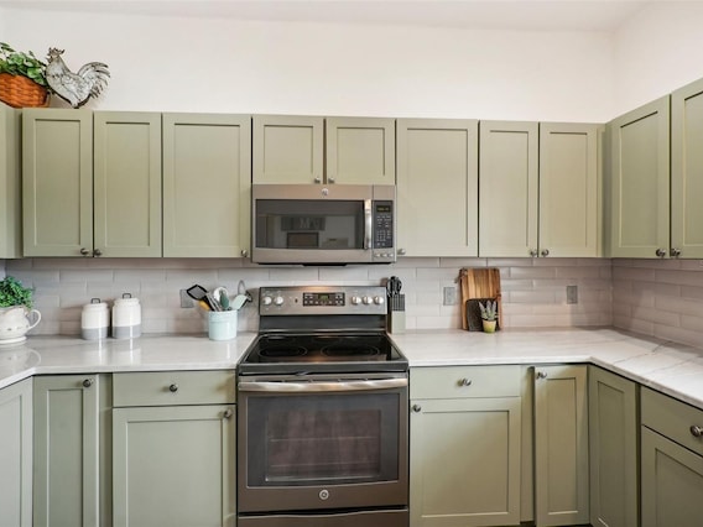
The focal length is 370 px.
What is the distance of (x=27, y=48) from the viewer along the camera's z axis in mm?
2179

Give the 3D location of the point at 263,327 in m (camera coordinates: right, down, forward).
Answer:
(-0.54, 0.39, 2.26)

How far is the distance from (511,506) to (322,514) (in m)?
0.90

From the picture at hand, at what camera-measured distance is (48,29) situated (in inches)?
86.4

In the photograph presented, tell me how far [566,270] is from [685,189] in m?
0.91

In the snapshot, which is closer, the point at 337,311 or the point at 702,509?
the point at 702,509

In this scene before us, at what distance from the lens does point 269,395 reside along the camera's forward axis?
167 cm

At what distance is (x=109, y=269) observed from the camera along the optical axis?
225cm

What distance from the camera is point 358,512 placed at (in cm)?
171

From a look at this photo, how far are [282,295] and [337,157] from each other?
870mm

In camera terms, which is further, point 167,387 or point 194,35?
point 194,35

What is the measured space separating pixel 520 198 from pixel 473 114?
26.0 inches

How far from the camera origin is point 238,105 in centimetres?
229

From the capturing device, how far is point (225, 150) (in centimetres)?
201

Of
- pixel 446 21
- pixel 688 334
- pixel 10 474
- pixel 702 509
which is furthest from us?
pixel 446 21

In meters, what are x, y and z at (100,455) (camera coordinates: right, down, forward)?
(-1.11, 0.85, 1.63)

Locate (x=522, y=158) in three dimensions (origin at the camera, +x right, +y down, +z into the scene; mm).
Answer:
(981, -600, 2135)

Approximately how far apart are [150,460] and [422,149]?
6.73ft

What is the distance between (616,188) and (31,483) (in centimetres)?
319

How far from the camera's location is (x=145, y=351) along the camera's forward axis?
185 cm

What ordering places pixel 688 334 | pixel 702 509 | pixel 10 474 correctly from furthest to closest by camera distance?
pixel 688 334
pixel 10 474
pixel 702 509

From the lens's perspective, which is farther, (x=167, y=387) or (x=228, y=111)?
(x=228, y=111)

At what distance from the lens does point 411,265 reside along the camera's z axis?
240cm
